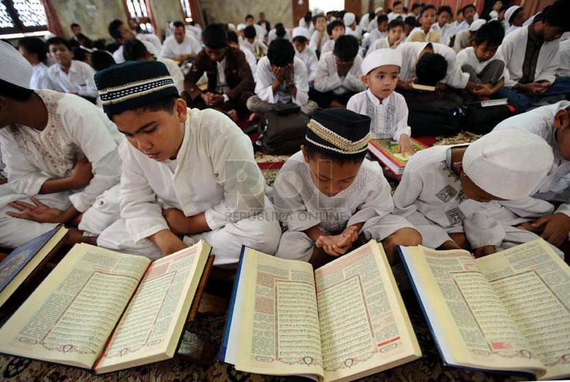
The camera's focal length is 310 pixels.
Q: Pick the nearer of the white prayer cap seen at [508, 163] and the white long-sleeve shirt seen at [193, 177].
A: The closer one is the white prayer cap.
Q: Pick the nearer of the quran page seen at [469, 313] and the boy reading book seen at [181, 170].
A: The closer one is the quran page.
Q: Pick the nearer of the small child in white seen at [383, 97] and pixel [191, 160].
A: The closer one is pixel [191, 160].
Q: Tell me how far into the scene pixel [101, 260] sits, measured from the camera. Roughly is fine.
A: I'd estimate 78 centimetres.
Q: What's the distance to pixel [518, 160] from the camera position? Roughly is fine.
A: I'd say 73 centimetres.
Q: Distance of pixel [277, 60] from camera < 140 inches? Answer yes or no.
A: Yes
